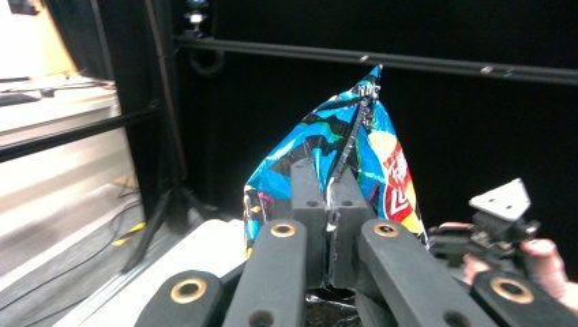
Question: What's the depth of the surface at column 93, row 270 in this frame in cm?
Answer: 141.0

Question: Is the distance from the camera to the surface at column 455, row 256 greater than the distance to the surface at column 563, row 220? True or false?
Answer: false

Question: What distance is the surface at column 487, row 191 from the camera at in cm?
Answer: 109.9

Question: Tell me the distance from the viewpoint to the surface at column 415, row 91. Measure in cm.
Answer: 108.8

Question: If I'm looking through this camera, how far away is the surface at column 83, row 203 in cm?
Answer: 188.8

